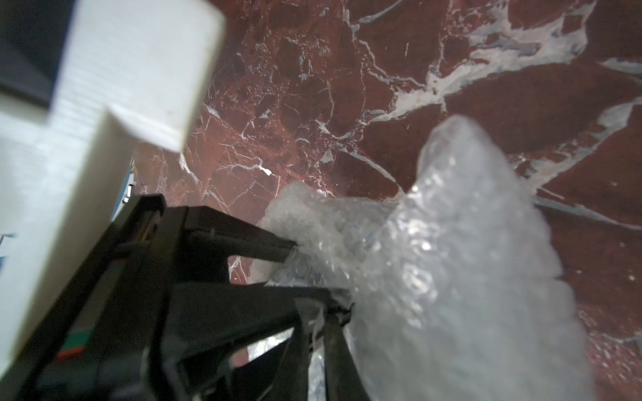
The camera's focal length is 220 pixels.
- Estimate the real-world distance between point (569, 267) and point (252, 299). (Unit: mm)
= 163
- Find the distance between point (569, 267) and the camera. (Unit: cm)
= 12.0
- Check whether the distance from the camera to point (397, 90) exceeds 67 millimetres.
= Yes.
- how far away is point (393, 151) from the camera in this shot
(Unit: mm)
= 169
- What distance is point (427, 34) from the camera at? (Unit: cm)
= 15.0
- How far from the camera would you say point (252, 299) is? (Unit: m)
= 0.075
